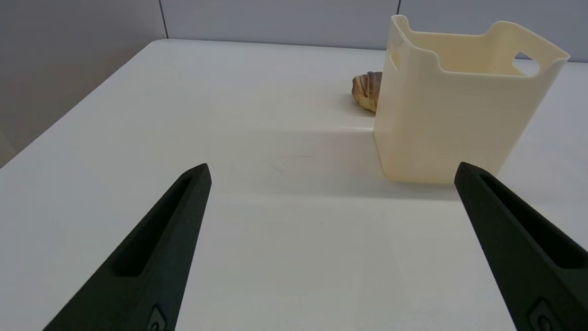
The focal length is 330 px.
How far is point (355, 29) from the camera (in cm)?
58.0
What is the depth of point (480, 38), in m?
0.311
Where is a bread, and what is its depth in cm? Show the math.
Position in the image: (367, 90)
Edge pixels: (362, 108), (368, 72)
Span in the image = sqrt((368 - 362)^2 + (108 - 72)^2) = 36 px
Real span ≈ 4.4 cm
Distance from the camera = focal length * real span / span in the image = 330 * 4.4 / 36 = 40.3 cm
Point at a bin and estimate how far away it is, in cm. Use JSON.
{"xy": [455, 121], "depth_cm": 26.5}
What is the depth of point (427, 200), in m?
0.296
